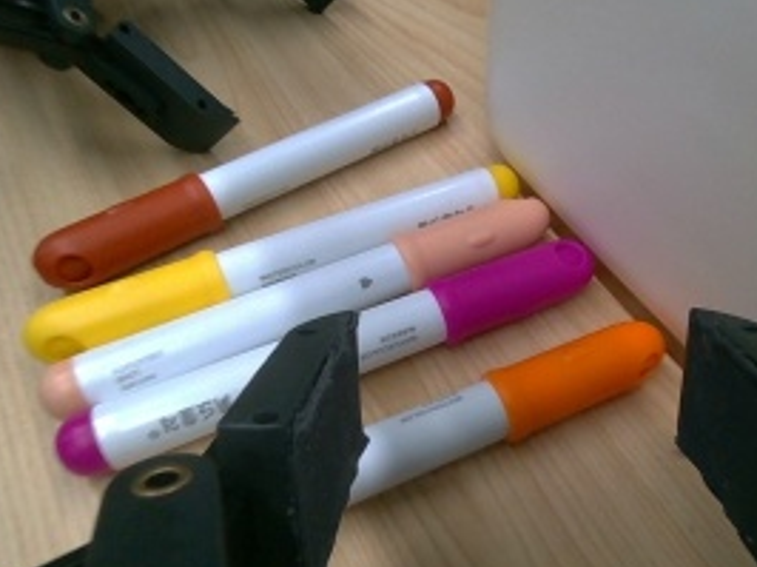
From where the picture was taken, the orange cap located at (576, 374) is about 15 centimeters away.
